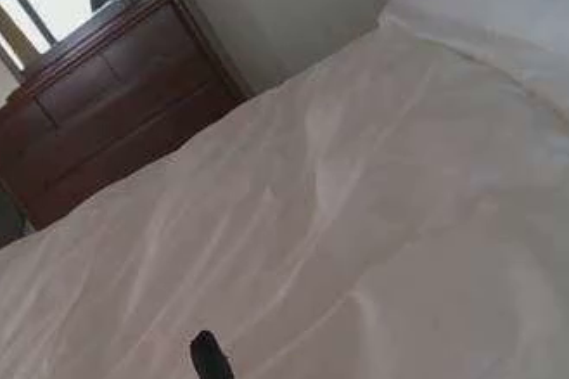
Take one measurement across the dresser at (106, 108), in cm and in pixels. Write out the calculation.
True span ≈ 112.9 cm
Endpoints: (2, 182), (207, 38)
Span in the image = sqrt((207 - 2)^2 + (182 - 38)^2) = 251 px
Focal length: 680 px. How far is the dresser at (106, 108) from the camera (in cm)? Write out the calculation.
Distance from the camera = focal length * true span / span in the image = 680 * 112.9 / 251 = 305.9 cm
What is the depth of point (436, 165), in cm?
64.9
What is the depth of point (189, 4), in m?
2.956
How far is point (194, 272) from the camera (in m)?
0.813
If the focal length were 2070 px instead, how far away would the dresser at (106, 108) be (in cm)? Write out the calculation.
Distance from the camera = focal length * true span / span in the image = 2070 * 112.9 / 251 = 931.1 cm
